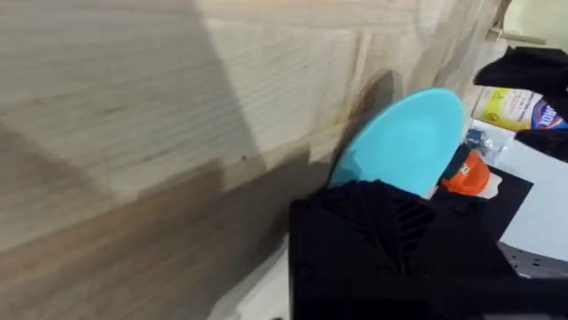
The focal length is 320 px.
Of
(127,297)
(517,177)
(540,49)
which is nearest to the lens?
(127,297)

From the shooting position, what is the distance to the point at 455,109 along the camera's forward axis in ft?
0.651

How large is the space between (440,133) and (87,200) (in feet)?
0.652

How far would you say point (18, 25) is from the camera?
0.052 m

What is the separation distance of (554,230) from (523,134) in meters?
2.440

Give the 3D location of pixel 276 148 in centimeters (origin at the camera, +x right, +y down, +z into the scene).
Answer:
(-0.2, -0.6, 13.1)

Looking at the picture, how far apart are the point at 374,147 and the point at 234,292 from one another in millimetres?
114

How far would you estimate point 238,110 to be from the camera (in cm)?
10.3

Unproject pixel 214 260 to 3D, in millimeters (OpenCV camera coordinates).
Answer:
(-27, 39, 128)

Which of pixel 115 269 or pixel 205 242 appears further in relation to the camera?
pixel 205 242

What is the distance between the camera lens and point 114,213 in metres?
0.082

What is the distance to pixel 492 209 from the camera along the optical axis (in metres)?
2.223

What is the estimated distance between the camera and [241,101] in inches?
4.03

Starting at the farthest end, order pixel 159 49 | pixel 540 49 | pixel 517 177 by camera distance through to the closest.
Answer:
pixel 517 177 → pixel 540 49 → pixel 159 49

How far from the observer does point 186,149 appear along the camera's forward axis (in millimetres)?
92

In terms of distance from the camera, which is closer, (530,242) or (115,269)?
(115,269)

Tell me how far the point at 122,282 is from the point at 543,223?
272.3cm

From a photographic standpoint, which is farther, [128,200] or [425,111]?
[425,111]

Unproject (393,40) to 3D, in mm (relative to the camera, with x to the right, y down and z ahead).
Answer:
(64, -70, 185)

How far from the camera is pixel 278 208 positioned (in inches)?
6.08

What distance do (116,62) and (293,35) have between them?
61 mm

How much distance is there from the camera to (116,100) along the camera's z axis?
0.070 metres

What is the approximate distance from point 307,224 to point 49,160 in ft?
0.352
